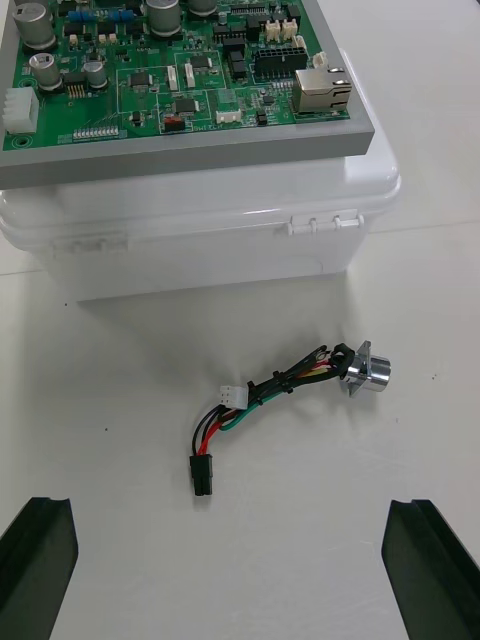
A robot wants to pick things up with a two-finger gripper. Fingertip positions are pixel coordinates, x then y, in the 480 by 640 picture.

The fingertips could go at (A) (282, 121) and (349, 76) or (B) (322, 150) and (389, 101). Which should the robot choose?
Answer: A

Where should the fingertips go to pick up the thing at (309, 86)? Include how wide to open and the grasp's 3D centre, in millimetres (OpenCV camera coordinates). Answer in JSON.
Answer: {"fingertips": [[269, 94], [362, 88]], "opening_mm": 50, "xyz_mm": [43, -120, 203]}

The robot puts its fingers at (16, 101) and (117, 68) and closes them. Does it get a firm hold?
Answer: No

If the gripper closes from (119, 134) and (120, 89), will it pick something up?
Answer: No

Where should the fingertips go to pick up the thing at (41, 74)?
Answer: [[69, 99], [74, 61]]

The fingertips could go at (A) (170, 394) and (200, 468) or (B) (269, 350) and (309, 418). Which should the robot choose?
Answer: B

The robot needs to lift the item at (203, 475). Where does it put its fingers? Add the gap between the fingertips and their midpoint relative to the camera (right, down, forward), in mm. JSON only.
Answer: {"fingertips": [[254, 364], [284, 414]], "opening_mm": 43, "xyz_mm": [26, 50, 294]}

